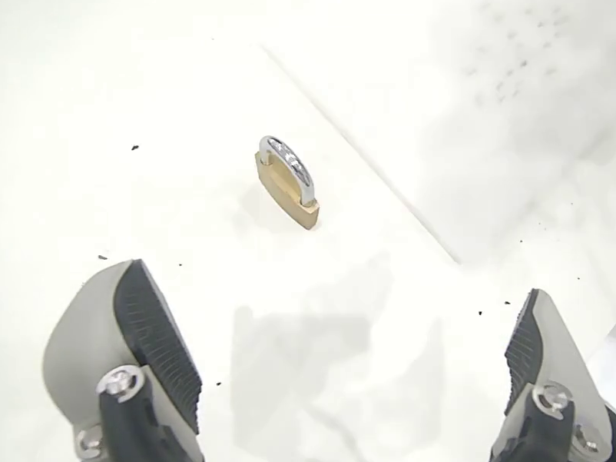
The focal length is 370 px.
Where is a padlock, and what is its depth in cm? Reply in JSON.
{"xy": [288, 192], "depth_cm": 20.1}
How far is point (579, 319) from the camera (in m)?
0.252
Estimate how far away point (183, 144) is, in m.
0.224
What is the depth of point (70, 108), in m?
0.216
